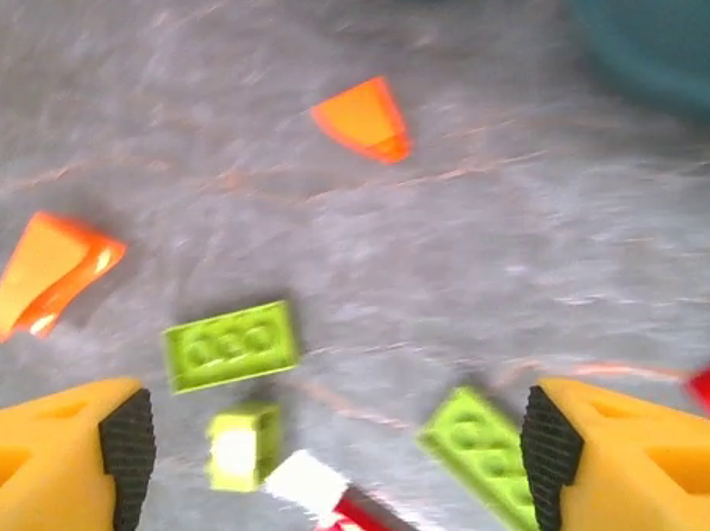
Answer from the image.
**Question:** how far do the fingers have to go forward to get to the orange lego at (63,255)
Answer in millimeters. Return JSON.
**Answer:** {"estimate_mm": 187}

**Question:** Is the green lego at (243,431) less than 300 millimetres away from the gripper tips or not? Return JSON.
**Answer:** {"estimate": true}

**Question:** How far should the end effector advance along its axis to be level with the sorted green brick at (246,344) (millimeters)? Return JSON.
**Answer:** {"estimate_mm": 161}

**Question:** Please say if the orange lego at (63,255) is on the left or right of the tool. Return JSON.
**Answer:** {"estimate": "left"}

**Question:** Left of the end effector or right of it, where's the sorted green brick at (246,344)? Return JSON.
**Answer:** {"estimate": "left"}

